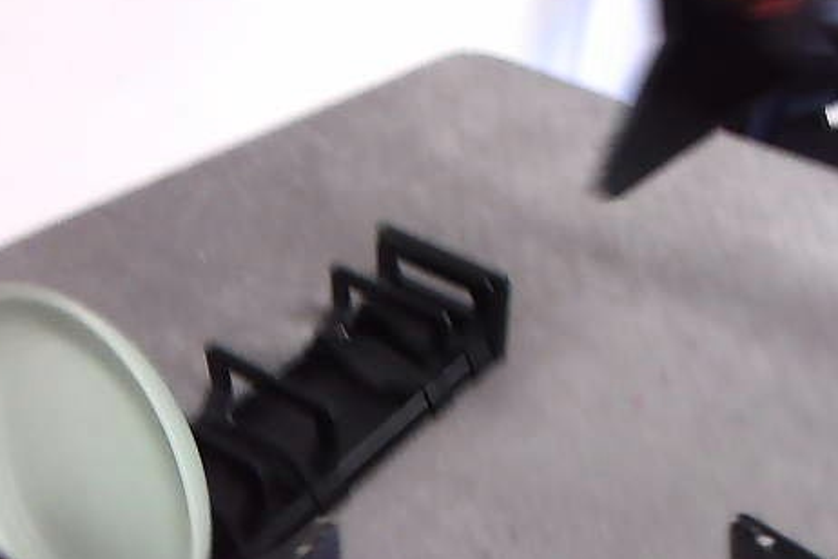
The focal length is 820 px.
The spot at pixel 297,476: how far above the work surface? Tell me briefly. Relative to the work surface, the height of the spot at pixel 297,476 is 0.026 meters.
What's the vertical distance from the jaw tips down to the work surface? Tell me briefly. To bring its tips level with the work surface, the hand must descend 0.318 meters.
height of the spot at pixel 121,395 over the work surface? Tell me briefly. The spot at pixel 121,395 is 0.131 meters above the work surface.
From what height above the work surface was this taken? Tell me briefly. The lens's height over the work surface is 0.427 meters.
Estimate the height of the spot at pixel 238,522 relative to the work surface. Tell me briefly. The spot at pixel 238,522 is 0.026 meters above the work surface.
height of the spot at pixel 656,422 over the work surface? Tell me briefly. Measured up from the work surface, the spot at pixel 656,422 is at 0.000 meters.
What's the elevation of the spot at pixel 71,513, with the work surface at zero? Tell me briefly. The spot at pixel 71,513 is 0.062 meters above the work surface.
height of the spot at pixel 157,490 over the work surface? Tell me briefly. Relative to the work surface, the height of the spot at pixel 157,490 is 0.099 meters.
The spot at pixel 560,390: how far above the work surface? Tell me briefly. The spot at pixel 560,390 is 0.000 meters above the work surface.
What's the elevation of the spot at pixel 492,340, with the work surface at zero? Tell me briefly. Measured up from the work surface, the spot at pixel 492,340 is at 0.024 meters.
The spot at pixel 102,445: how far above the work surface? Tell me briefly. Measured up from the work surface, the spot at pixel 102,445 is at 0.105 meters.
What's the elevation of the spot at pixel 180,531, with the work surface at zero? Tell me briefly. Measured up from the work surface, the spot at pixel 180,531 is at 0.091 meters.
